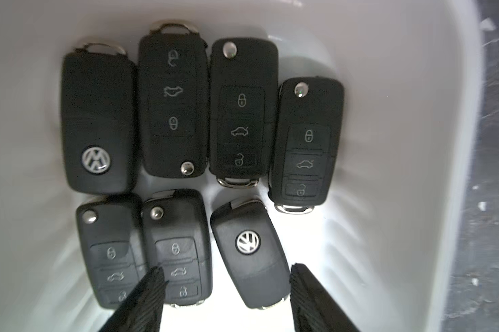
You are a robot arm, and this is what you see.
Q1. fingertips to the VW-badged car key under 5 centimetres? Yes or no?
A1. Yes

